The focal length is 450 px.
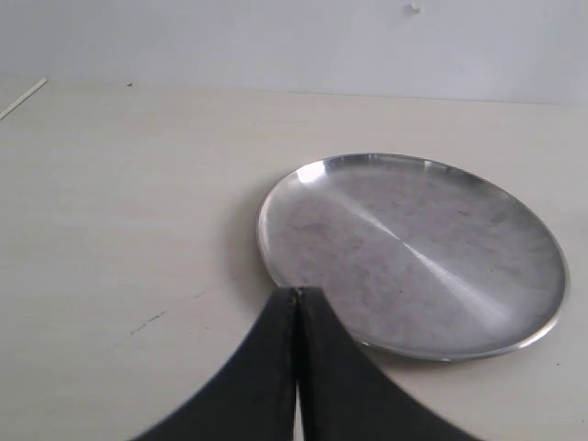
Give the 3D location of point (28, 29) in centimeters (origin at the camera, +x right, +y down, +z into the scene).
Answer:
(-36.2, -23.3, 62.8)

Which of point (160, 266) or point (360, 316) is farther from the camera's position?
point (160, 266)

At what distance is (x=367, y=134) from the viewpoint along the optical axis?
1.912 feet

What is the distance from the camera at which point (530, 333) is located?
1.051 ft

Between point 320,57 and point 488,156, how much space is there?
0.268 metres

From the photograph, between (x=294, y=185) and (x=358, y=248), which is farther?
(x=294, y=185)

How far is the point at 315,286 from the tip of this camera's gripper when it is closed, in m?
0.238

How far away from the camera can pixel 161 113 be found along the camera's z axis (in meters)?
0.604

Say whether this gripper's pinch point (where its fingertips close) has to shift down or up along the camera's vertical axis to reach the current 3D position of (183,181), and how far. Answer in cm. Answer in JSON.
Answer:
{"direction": "up", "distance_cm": 5.1}

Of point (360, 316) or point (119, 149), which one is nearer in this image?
point (360, 316)

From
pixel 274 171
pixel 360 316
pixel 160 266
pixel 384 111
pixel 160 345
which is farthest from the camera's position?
pixel 384 111

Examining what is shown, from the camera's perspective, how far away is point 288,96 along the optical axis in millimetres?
673

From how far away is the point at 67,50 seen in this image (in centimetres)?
64.6

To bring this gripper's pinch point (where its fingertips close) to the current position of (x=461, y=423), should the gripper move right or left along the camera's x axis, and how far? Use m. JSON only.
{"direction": "right", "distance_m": 0.101}

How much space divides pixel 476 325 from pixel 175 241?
0.251m

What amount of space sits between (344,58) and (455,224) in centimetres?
32.6

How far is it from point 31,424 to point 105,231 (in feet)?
0.568

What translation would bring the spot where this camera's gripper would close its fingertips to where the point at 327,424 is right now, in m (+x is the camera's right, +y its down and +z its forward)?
(0.003, -0.002, -0.059)

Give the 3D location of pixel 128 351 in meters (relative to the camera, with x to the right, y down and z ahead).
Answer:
(-0.110, 0.101, 0.305)

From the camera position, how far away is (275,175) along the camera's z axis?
1.616ft

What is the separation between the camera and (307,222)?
42.0cm

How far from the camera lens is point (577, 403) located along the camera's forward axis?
0.288m

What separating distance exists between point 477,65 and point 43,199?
583 millimetres

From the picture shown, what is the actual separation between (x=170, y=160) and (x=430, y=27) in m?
0.396

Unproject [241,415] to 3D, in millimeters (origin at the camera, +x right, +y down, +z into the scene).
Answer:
(-7, 30, 63)

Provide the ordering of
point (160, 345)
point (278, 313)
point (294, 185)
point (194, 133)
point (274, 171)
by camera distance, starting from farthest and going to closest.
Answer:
point (194, 133), point (274, 171), point (294, 185), point (160, 345), point (278, 313)

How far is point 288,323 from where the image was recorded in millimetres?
95
